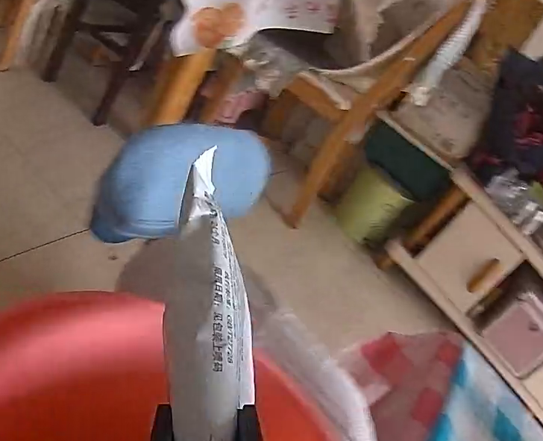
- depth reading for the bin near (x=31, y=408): 0.2 meters
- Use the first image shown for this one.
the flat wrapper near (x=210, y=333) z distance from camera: 0.1 meters
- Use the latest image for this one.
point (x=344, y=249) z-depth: 1.5 meters
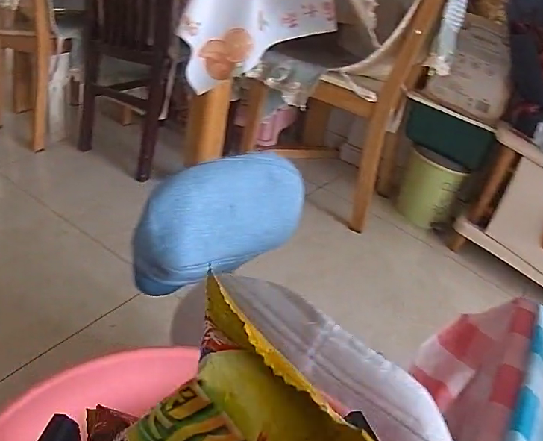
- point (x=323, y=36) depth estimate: 1.3 meters
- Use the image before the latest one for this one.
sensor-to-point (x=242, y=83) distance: 1.4 meters
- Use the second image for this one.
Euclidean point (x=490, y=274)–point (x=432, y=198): 0.3 meters
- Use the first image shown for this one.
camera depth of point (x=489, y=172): 1.3 meters
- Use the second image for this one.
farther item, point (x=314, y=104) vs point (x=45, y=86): Point (x=314, y=104)
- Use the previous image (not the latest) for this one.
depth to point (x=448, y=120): 1.5 meters
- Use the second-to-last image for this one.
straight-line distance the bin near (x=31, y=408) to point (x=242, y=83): 1.4 meters
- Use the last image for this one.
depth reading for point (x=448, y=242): 1.5 meters
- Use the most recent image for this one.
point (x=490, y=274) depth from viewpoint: 1.4 meters
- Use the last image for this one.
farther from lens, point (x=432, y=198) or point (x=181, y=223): Point (x=432, y=198)
